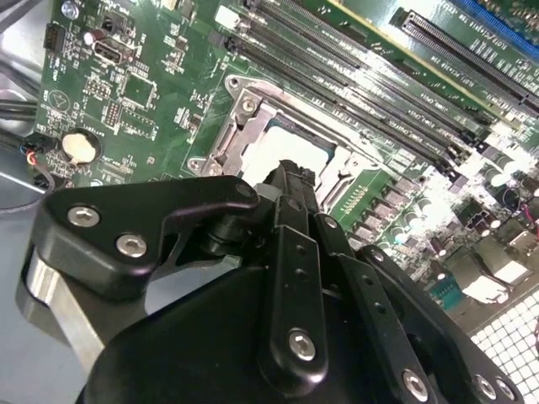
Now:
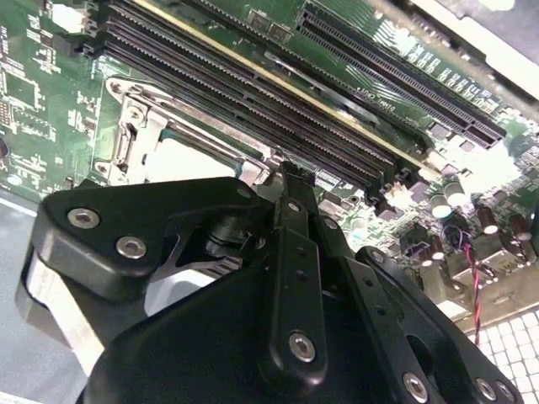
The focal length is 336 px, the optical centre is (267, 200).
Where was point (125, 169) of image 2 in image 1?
[222, 162]
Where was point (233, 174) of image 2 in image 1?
[326, 158]
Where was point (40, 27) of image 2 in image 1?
[178, 33]
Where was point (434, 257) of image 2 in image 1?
[492, 225]
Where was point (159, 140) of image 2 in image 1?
[264, 130]
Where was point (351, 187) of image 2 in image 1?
[421, 167]
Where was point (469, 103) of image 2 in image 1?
[517, 86]
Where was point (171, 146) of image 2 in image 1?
[275, 134]
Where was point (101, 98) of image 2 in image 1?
[214, 94]
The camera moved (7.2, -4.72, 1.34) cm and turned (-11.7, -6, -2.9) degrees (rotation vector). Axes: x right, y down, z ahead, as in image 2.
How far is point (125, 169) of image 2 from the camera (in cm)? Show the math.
In image 1: (222, 162)
Lens distortion: small
Without the rotation = (222, 162) rotated by (11.7, 6, 2.9) degrees = (260, 89)
Shift in x = 260 − 125 = 135 px
Pixels from centre = 260 − 267 = -7 px
Depth = (focal length × move right − pixels from centre × move ahead) / shift = (336 × 7.2 − (-7) × 1.34) / 135 = (2419.2 − (-9.38)) / 135 = 2428.58 / 135 = 18.0 cm
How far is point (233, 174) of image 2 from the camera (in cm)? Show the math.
In image 1: (326, 158)
Lens distortion: small
Without the rotation = (326, 158) rotated by (11.7, 6, 2.9) degrees = (371, 88)
Shift in x = 371 − 233 = 138 px
Pixels from centre = 371 − 267 = 104 px
Depth = (focal length × move right − pixels from centre × move ahead) / shift = (336 × 7.2 − 104 × 1.34) / 138 = (2419.2 − 139.36) / 138 = 2279.84 / 138 = 16.5 cm
